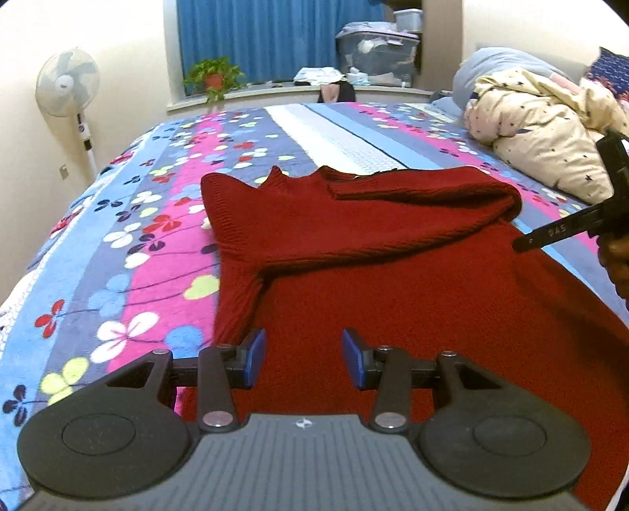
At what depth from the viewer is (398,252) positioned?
12.78 inches

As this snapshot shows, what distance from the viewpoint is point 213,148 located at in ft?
2.55

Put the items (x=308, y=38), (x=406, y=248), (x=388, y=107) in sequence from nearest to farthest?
(x=406, y=248) → (x=388, y=107) → (x=308, y=38)

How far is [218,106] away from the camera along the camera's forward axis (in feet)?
5.56

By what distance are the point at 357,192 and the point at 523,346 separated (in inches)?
12.44

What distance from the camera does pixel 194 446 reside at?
0.05 meters

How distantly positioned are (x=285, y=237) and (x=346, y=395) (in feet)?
0.63

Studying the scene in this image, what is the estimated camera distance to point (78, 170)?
58.88 inches

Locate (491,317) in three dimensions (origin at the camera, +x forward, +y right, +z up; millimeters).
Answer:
(248, 186, -55)

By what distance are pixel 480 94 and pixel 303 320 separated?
92.0 cm

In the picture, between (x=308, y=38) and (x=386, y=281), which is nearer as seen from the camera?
(x=386, y=281)

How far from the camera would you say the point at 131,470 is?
0.04 metres

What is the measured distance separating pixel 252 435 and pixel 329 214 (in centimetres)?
35.6

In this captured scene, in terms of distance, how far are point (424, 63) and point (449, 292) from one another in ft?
7.66

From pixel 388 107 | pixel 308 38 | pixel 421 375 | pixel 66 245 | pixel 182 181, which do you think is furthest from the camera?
pixel 308 38

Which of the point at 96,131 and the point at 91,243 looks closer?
the point at 91,243

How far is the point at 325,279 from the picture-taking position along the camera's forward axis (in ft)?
0.96

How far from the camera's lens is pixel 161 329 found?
26.8cm

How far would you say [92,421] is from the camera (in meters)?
0.05

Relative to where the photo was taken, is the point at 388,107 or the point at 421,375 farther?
the point at 388,107

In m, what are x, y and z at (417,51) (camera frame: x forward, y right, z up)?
(1.762, 0.892, 1.690)

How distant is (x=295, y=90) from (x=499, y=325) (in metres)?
2.00

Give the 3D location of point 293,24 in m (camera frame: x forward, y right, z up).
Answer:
(1.878, -0.103, 2.019)
